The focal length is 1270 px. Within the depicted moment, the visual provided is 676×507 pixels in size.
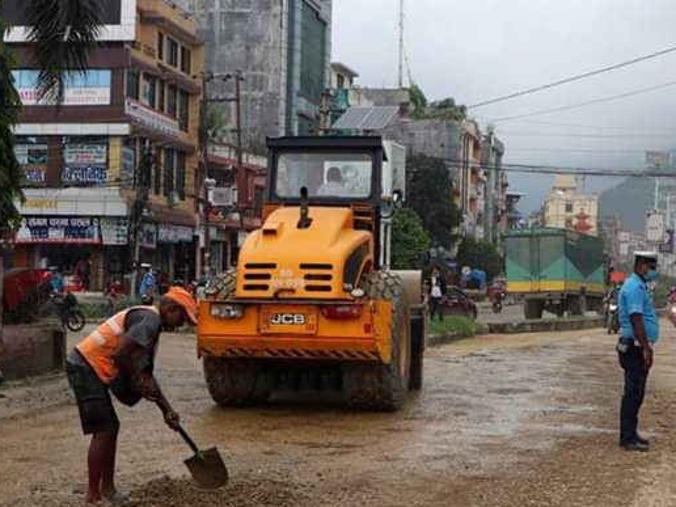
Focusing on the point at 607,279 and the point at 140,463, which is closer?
the point at 140,463

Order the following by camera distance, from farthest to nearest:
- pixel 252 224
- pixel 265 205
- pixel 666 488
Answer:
pixel 252 224 > pixel 265 205 > pixel 666 488

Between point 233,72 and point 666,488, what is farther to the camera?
point 233,72

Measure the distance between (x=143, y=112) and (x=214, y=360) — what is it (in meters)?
39.1

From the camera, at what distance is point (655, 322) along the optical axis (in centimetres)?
1183

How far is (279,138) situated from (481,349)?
14681mm

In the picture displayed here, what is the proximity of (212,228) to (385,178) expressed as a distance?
46598mm

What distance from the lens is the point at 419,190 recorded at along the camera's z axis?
74817 mm

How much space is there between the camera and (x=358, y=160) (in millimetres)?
15345

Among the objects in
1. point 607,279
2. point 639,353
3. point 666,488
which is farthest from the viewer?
point 607,279

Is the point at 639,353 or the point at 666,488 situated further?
the point at 639,353

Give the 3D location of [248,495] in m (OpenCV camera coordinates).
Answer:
(-0.62, 1.66, 8.70)

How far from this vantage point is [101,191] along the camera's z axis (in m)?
50.4

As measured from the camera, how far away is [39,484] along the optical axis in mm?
9313

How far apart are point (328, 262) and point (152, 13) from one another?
41803 millimetres

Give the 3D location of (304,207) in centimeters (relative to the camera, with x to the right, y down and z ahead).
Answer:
(-37, -51, 1413)

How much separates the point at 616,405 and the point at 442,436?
4.26 metres

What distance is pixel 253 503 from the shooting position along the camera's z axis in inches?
333

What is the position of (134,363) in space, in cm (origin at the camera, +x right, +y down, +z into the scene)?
(-135, 73, 837)

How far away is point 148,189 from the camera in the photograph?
50.6 metres

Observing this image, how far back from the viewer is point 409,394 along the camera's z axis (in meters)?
16.7

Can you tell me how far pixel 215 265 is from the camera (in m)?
62.0

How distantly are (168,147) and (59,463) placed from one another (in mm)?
45620
